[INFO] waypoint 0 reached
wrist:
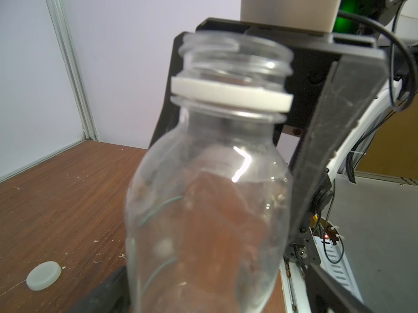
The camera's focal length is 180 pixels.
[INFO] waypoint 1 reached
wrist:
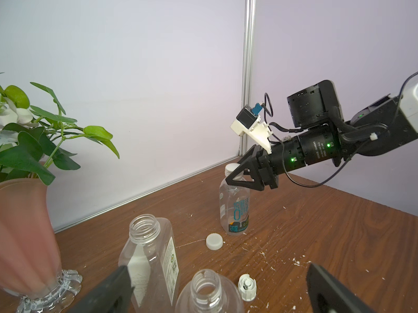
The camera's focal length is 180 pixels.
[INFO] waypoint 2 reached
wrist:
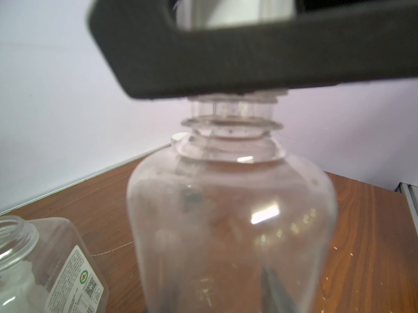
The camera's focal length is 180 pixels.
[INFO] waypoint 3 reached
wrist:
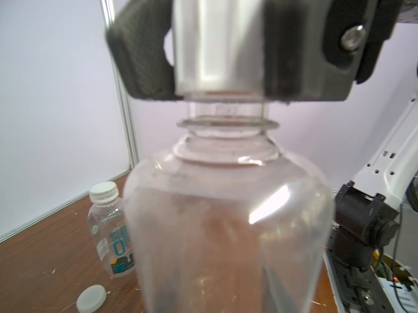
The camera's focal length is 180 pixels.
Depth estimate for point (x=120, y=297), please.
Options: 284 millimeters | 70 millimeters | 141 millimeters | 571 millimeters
284 millimeters

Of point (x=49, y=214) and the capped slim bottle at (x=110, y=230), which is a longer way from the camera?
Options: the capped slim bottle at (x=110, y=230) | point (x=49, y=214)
point (x=49, y=214)

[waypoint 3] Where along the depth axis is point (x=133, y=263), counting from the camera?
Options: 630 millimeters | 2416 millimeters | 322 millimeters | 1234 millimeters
322 millimeters

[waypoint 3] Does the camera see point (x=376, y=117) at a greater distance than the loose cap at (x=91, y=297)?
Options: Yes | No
Yes

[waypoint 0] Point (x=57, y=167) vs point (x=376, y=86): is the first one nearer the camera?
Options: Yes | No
No

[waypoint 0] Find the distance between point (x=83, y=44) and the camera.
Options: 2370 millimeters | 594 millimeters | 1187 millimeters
594 millimeters

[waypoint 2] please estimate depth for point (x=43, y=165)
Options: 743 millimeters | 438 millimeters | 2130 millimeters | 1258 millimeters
438 millimeters

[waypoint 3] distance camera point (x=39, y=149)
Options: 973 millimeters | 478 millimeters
478 millimeters

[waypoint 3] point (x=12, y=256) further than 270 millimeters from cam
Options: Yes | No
Yes

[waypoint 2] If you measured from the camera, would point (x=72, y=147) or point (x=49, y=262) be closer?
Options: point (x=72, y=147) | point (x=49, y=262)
point (x=49, y=262)

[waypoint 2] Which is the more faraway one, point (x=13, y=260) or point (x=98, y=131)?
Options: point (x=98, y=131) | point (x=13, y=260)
point (x=98, y=131)

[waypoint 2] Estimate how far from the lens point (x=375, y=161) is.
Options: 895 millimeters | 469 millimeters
469 millimeters

